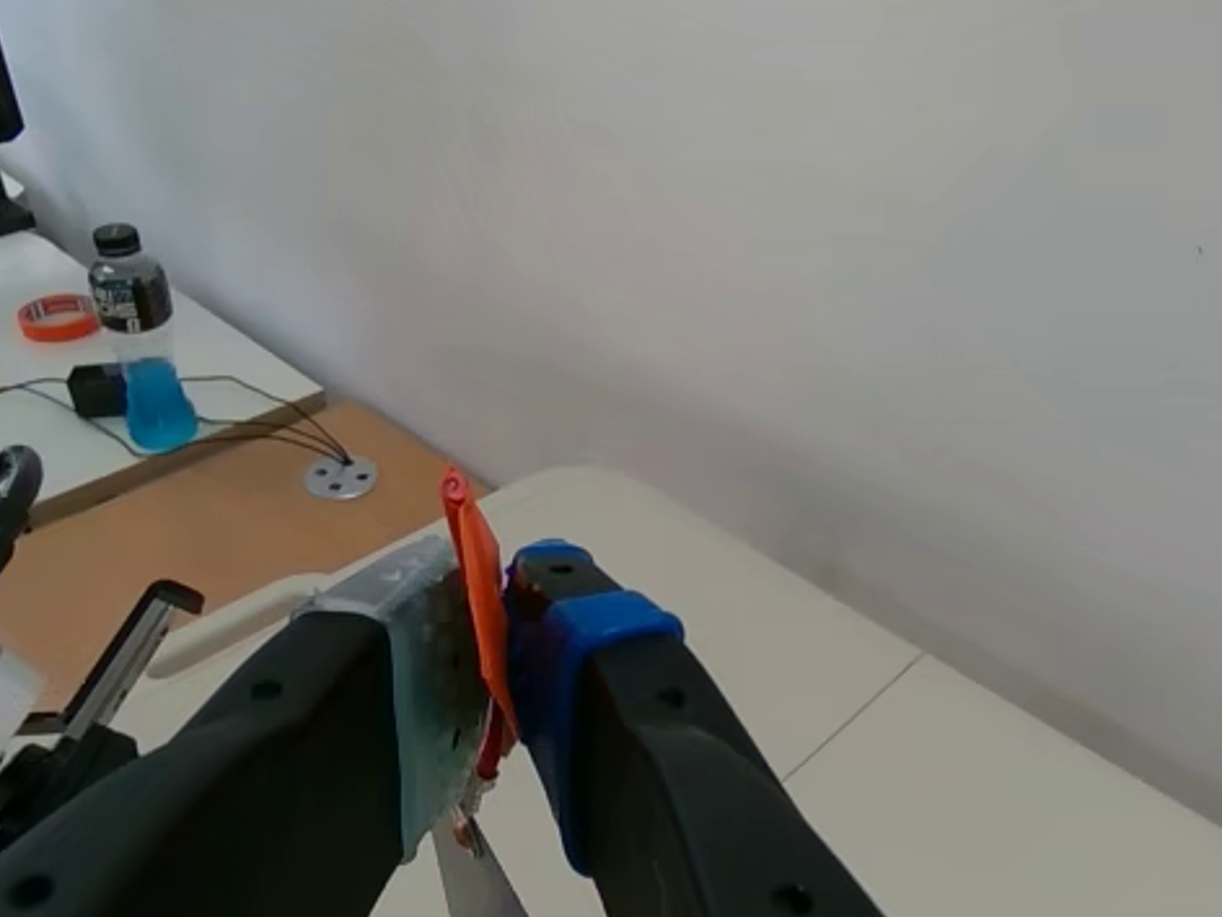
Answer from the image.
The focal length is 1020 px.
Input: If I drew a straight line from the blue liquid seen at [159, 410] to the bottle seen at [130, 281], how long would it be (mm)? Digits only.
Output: 151
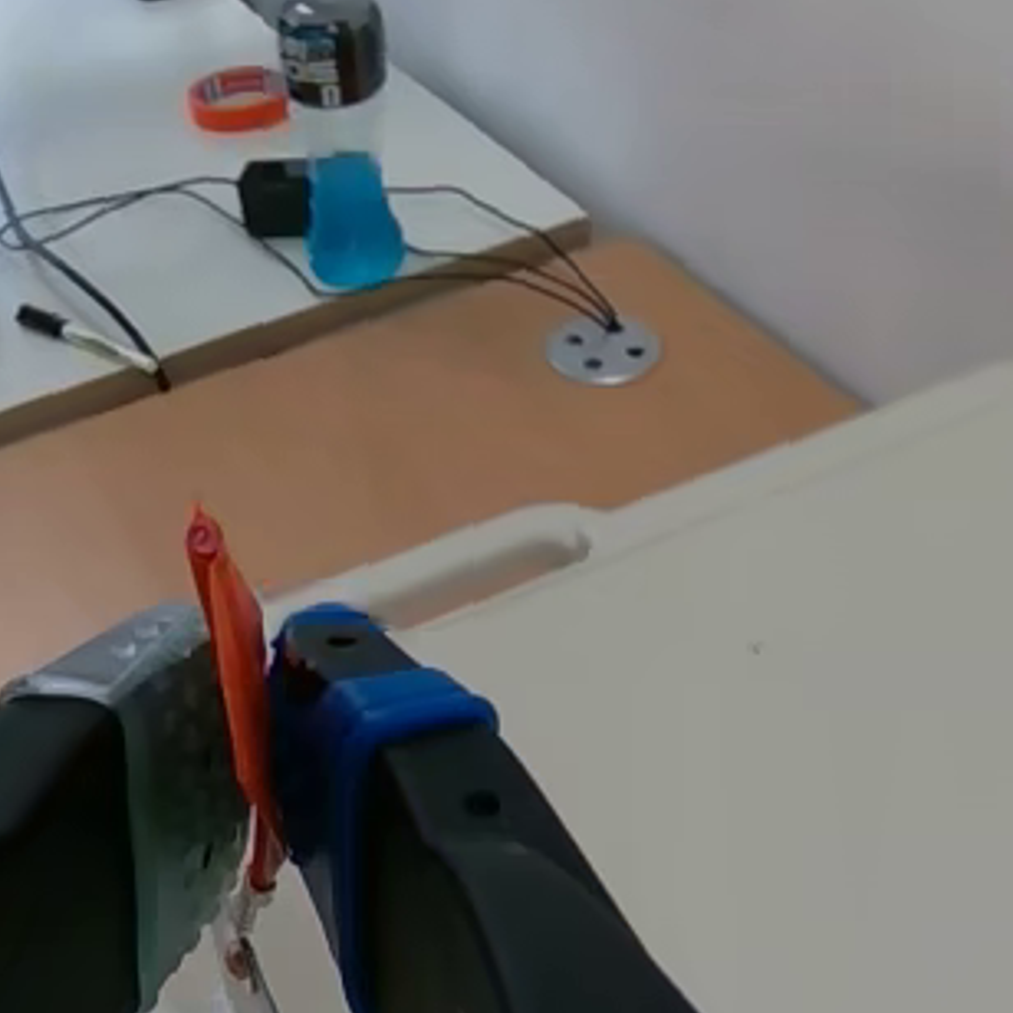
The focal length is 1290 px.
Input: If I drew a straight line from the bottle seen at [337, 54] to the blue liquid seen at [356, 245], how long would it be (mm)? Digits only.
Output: 143
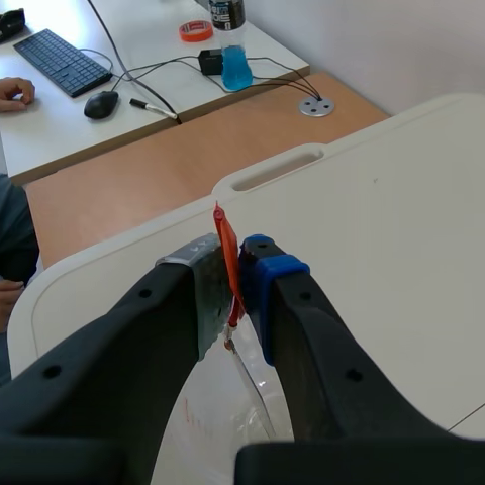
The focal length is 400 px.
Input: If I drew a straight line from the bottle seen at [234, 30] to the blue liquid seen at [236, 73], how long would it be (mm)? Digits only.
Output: 93
